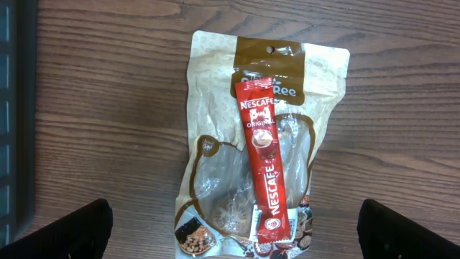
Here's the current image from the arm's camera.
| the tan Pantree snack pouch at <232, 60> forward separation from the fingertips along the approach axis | 6.3 inches. |
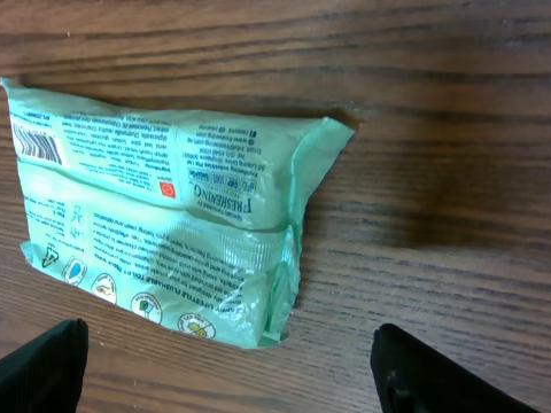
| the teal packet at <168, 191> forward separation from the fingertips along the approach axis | 1.3 inches. |
